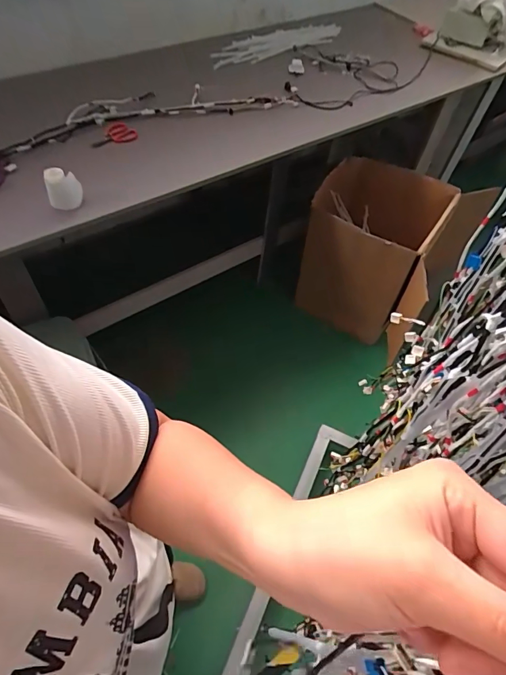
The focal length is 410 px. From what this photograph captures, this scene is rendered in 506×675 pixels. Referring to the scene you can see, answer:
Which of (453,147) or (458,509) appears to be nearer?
(458,509)

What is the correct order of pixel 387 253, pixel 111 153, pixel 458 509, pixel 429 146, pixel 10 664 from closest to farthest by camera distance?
1. pixel 458 509
2. pixel 10 664
3. pixel 111 153
4. pixel 387 253
5. pixel 429 146

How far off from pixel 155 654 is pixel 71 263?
1696 mm

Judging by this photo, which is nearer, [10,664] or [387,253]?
[10,664]

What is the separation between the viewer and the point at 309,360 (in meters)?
2.176

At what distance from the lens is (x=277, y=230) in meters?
1.857

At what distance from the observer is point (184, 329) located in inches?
87.91

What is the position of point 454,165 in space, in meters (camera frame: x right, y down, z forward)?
(1.172, -0.998, 2.383)

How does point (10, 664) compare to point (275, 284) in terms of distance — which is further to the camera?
point (275, 284)

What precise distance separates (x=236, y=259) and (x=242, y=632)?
135.9 cm

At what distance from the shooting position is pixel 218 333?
7.385 ft

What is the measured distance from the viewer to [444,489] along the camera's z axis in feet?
0.563

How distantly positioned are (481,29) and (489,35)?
5.4 cm

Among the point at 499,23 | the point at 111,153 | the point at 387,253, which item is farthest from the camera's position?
the point at 499,23

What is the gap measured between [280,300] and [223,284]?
11.98 inches

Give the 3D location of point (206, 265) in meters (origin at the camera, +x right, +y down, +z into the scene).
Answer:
(-0.193, -0.298, 1.706)

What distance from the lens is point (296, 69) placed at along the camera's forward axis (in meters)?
1.611

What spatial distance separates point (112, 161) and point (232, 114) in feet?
1.465

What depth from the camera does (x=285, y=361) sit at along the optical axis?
2.225 metres

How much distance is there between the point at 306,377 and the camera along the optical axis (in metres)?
2.208

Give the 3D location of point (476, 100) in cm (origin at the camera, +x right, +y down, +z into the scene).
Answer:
(105.2, -111.4, 193.0)

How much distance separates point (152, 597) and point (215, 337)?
1.801 meters

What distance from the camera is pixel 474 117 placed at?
6.825 ft
